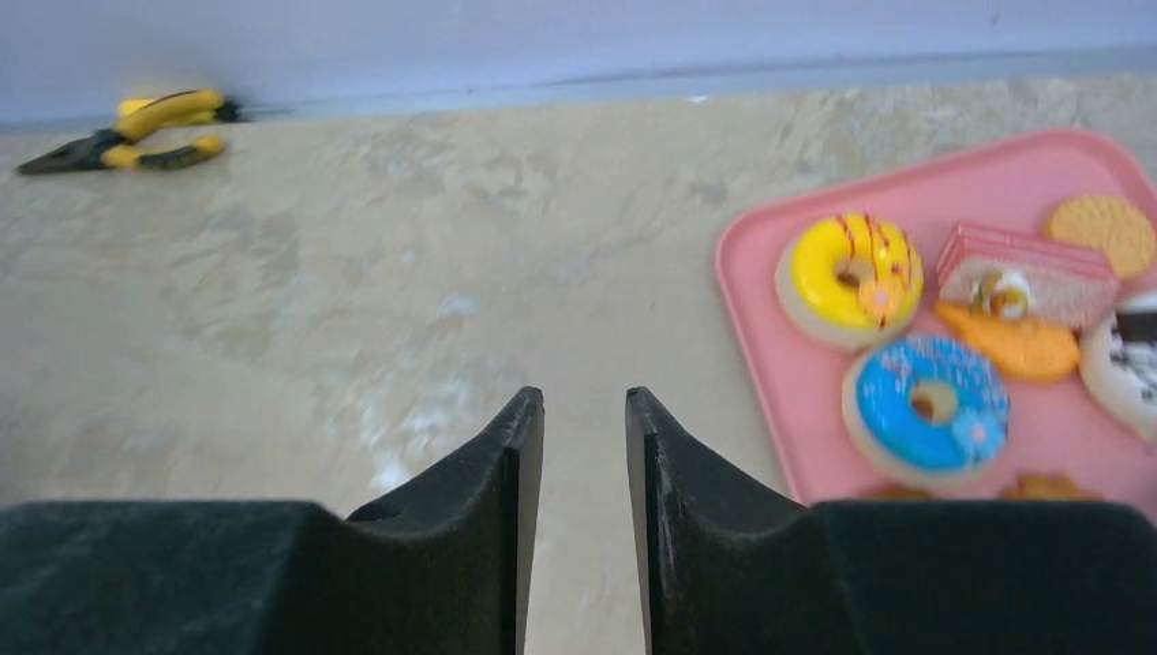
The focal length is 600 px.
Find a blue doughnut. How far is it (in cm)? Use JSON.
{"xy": [950, 446], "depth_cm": 25.1}
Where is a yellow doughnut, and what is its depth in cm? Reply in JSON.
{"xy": [849, 273], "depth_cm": 28.8}
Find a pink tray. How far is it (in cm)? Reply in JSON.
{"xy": [998, 184], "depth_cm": 31.6}
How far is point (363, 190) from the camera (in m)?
0.383
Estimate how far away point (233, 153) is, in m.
0.410
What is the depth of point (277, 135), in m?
0.409
